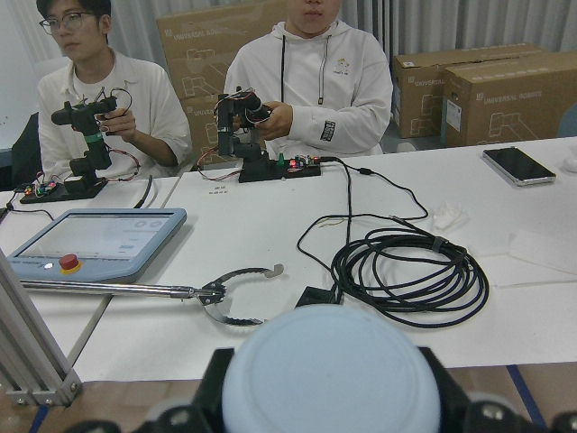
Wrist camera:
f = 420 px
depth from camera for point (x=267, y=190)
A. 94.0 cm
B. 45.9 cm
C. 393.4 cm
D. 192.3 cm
A.
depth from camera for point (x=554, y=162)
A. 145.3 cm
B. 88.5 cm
B.
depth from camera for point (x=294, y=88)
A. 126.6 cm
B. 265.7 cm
A.
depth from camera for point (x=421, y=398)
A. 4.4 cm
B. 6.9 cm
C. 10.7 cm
C.
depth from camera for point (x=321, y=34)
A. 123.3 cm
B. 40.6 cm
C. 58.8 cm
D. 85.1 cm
A.
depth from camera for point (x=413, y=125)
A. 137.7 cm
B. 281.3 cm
B.
